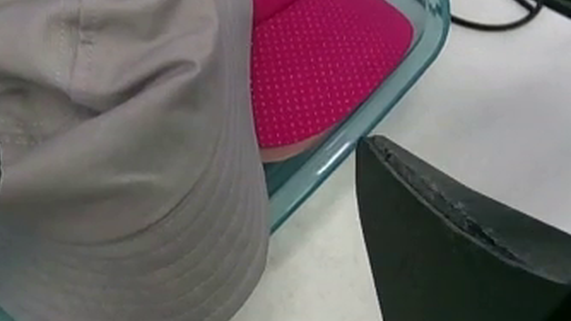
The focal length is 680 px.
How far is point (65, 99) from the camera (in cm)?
25.5
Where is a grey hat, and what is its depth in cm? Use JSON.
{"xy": [69, 79], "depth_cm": 25.2}
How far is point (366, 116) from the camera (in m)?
0.360
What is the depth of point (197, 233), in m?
0.255
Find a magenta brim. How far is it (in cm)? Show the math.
Position in the image: (318, 21)
Endpoints: (269, 19), (357, 105)
Size in pixels = sqrt((357 - 269)^2 + (105 - 19)^2) = 123 px
Physical size ≈ 6.7 cm
Distance from the camera = focal length * physical size / size in pixels = 680 * 6.7 / 123 = 37.0 cm
